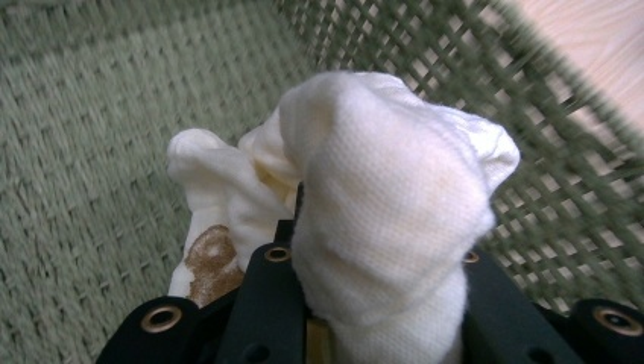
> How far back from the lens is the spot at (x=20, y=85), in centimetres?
20.0
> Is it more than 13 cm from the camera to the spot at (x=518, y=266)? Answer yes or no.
yes
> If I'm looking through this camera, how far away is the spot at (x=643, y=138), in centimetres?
10.5
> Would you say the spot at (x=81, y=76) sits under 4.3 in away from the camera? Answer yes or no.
no
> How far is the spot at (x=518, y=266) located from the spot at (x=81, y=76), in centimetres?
28.2
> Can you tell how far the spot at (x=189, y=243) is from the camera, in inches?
6.4
